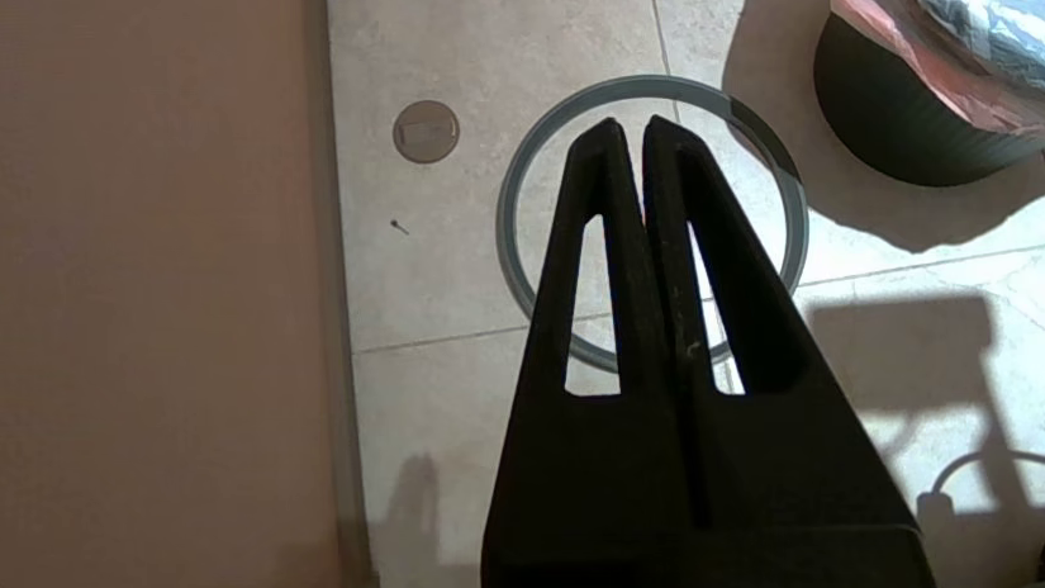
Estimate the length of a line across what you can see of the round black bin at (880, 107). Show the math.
Physical size ≈ 16.3 cm
Endpoints: (814, 68), (991, 173)
Apparent size = √((991 − 814)² + (173 − 68)²) = 206 px
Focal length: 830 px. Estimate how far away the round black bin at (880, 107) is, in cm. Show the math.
Depth = focal length × physical size ÷ apparent size = 830 × 16.3 ÷ 206 = 65.7 cm
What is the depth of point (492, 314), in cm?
67.6
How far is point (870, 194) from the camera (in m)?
0.692
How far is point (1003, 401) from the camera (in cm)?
64.1
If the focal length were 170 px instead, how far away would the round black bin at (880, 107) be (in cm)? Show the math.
Depth = focal length × physical size ÷ apparent size = 170 × 16.3 ÷ 206 = 13.5 cm
